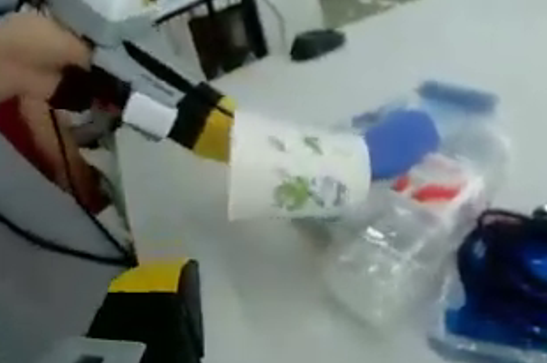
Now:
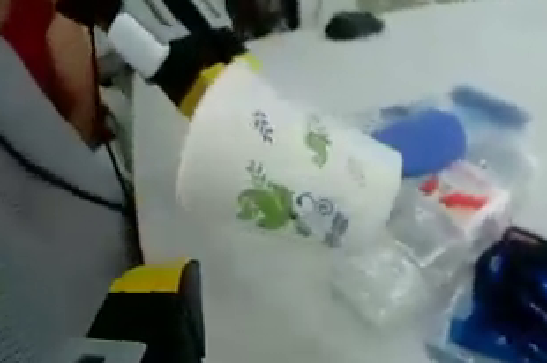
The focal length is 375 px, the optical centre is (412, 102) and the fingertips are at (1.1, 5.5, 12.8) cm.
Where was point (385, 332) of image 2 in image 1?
[383, 330]
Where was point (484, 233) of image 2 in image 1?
[462, 220]
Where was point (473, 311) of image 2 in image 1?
[466, 299]
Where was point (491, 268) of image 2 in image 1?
[476, 254]
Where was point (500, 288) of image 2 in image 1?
[486, 272]
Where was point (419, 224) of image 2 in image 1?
[398, 223]
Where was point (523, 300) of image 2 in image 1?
[512, 280]
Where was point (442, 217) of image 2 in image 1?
[418, 212]
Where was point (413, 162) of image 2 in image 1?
[386, 164]
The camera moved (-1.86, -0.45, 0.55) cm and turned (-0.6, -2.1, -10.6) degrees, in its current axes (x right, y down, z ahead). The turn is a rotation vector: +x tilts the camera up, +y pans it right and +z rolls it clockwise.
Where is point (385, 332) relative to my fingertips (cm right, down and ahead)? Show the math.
Match in image 1: (383, 330)
Lens distortion: too large to triangulate
Depth ~ 19.2 cm
Right of the camera ~ -1.6 cm
Down from the camera ~ 13.6 cm
Offset = (right, down, depth) - fingertips = (-1.6, 13.6, 19.2) - (1.1, 5.5, 12.8) = (-2.7, 8.1, 6.4) cm
Between the fingers? no
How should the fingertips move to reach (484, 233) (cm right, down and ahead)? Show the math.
Match in image 1: (462, 220)
Lens distortion: too large to triangulate
Depth ~ 21.8 cm
Right of the camera ~ 4.4 cm
Down from the camera ~ 8.1 cm
Offset = (right, down, depth) - fingertips = (4.4, 8.1, 21.8) - (1.1, 5.5, 12.8) = (3.3, 2.6, 9.0) cm
Between the fingers? no
